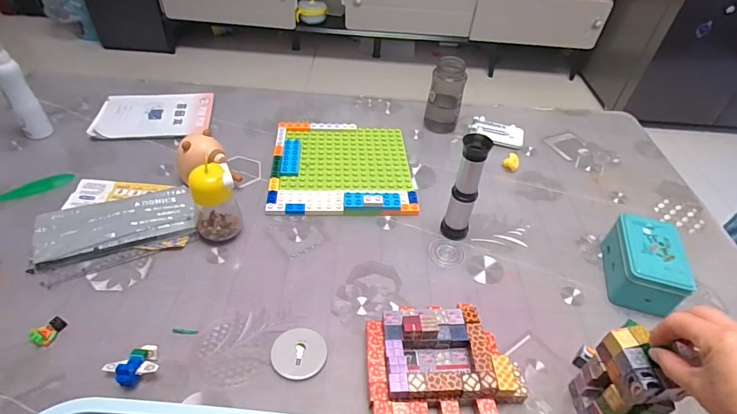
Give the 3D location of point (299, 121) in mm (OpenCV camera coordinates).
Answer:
(-141, -173, 836)

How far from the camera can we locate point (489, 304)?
0.579 m

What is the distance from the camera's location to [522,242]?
25.95 inches

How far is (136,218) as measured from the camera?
1.959 ft

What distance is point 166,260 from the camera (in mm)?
587

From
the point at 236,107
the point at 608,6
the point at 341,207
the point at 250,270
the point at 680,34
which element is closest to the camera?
the point at 250,270

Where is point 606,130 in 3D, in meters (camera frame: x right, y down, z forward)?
(0.516, -0.166, 0.893)

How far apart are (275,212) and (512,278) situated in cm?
37.8

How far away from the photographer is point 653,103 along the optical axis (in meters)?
1.592

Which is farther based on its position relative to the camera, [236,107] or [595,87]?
[595,87]

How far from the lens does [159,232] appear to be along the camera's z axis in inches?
23.61

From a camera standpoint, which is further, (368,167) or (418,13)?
(418,13)

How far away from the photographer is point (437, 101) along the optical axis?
83.3cm

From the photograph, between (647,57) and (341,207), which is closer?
(341,207)

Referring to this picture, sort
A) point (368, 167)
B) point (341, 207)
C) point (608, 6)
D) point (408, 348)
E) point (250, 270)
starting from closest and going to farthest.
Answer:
point (408, 348)
point (250, 270)
point (341, 207)
point (368, 167)
point (608, 6)

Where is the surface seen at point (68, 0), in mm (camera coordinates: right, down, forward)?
(-1276, -879, 1754)

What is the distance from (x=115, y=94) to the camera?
87.1 cm

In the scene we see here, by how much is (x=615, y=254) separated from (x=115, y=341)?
2.254 feet

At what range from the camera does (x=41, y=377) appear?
46.0cm

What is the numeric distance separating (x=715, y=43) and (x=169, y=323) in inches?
74.09

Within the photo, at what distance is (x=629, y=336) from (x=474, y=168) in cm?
27.4

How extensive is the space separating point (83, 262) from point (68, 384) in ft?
0.557

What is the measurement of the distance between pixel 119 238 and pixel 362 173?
1.301 feet
